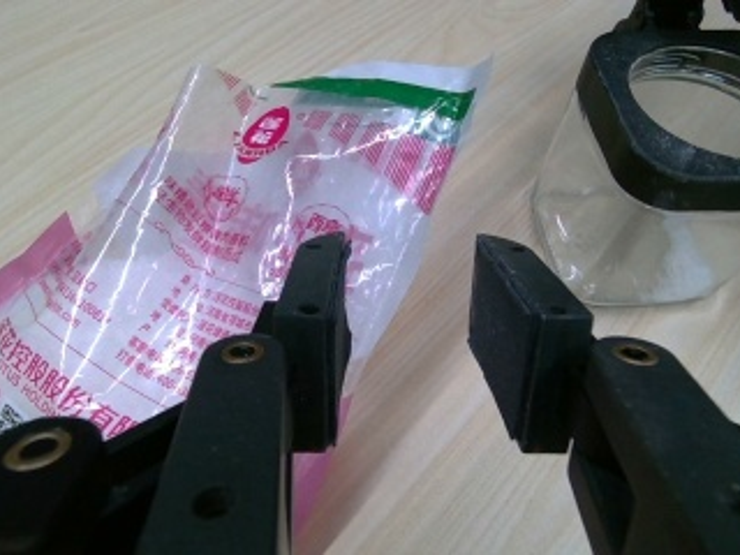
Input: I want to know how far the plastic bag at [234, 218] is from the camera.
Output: 18.0 cm
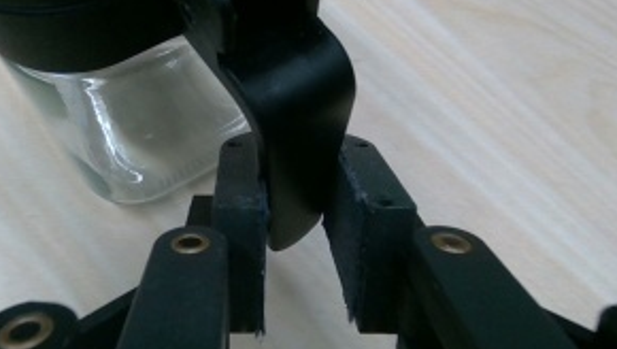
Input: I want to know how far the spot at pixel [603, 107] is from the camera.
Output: 17.6 cm
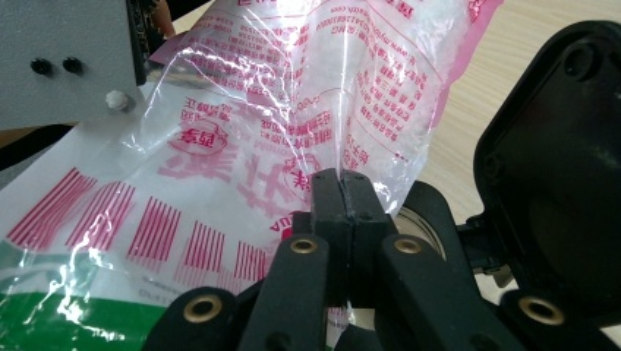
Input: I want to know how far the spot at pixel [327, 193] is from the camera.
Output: 9.2 cm
